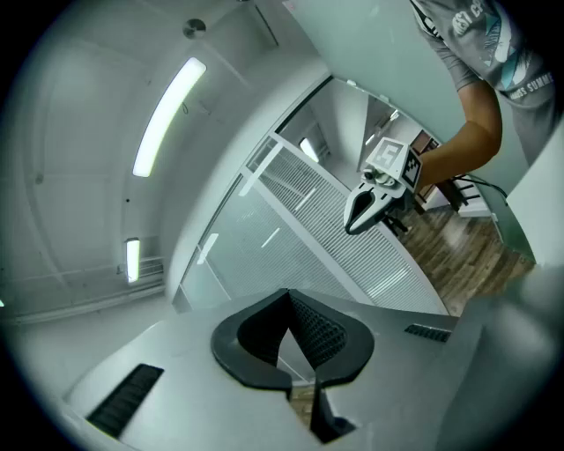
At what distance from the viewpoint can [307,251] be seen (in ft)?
3.62

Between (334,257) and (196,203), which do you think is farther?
(196,203)

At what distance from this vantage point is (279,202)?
1.19 metres

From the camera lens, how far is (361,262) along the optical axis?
0.92m

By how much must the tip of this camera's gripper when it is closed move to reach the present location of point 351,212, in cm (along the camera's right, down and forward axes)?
(13.2, -7.8, 15.1)

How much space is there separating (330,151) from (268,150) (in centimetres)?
398.8

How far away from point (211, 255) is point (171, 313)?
9.209 feet

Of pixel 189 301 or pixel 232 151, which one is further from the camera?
pixel 189 301

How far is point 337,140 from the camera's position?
10.972 feet

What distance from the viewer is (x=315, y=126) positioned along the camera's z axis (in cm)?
327.4

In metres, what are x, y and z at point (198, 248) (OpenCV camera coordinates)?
(-1.234, 0.357, 1.722)

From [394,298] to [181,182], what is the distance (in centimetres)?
312.8

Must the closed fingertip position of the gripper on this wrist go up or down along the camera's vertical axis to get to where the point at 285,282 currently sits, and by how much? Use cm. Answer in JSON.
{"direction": "down", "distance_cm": 49.4}

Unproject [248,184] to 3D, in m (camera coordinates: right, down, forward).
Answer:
(-0.374, -0.414, 1.328)

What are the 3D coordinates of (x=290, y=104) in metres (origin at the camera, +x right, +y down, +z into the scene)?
(0.064, -1.231, 1.092)

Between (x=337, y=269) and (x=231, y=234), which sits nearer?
(x=337, y=269)

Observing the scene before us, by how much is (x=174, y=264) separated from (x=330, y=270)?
2787 mm

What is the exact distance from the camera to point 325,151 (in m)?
4.32

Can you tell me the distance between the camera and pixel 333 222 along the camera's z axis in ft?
3.31

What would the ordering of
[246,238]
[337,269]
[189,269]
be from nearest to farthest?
[337,269] → [246,238] → [189,269]

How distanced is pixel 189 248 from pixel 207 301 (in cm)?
88.4

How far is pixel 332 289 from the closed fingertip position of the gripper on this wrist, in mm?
1109

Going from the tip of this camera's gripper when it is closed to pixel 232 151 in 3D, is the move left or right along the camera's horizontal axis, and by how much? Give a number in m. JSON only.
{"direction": "left", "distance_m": 0.615}

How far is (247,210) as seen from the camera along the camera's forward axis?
4.406 ft

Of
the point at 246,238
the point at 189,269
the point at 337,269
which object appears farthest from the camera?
the point at 189,269

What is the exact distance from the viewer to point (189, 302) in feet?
6.61

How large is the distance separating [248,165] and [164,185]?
234.5 cm
